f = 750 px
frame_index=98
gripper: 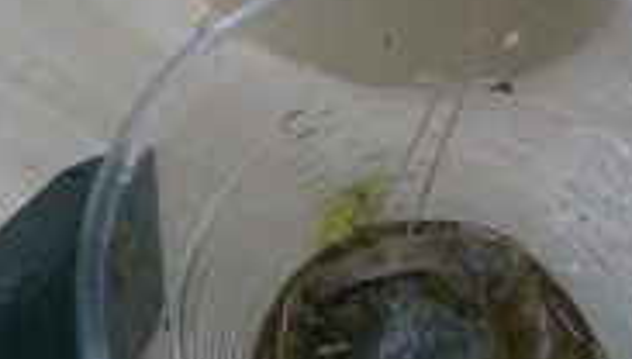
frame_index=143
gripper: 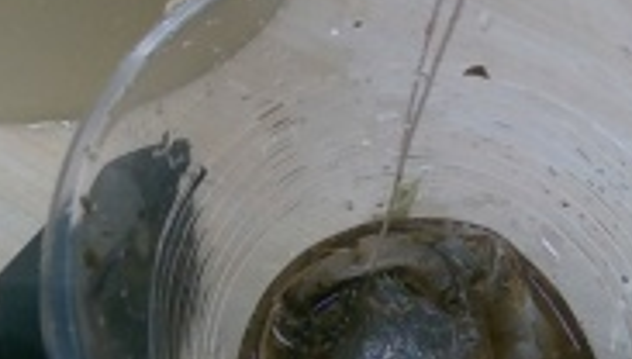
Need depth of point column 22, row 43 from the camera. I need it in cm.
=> roughly 16.3 cm
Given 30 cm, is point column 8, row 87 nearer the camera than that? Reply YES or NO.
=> YES
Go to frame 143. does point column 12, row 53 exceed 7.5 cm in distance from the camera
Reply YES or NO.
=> YES
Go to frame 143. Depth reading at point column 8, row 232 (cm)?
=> roughly 17.3 cm
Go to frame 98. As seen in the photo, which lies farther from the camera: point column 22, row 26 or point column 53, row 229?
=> point column 22, row 26
